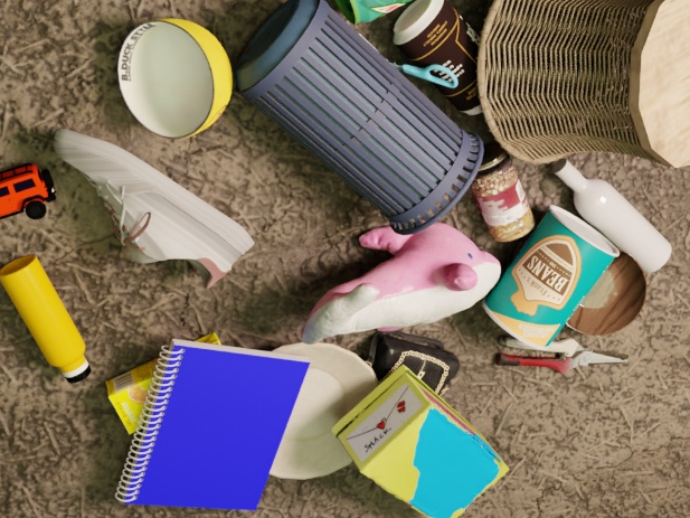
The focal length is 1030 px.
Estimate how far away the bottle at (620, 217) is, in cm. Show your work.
Edges: (553, 164), (666, 262)
Actual size ≈ 18.5 cm
Size in the image = √((666 − 553)² + (262 − 164)²) = 150 px
Distance from the camera = focal length × actual size / size in the image = 1030 × 18.5 / 150 = 127.0 cm
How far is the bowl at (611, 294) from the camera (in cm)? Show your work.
Edges: (636, 261), (580, 333)
Actual size ≈ 11.6 cm
Size in the image = √((636 − 580)² + (333 − 261)²) = 91 px
Distance from the camera = focal length × actual size / size in the image = 1030 × 11.6 / 91 = 131.3 cm
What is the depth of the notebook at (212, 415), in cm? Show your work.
Edges: (238, 347), (186, 507)
Actual size ≈ 19.2 cm
Size in the image = √((238 − 186)² + (507 − 347)²) = 168 px
Distance from the camera = focal length × actual size / size in the image = 1030 × 19.2 / 168 = 117.7 cm
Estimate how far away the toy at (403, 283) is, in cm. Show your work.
Edges: (314, 306), (499, 278)
Actual size ≈ 21.4 cm
Size in the image = √((499 − 314)² + (306 − 278)²) = 187 px
Distance from the camera = focal length × actual size / size in the image = 1030 × 21.4 / 187 = 117.9 cm
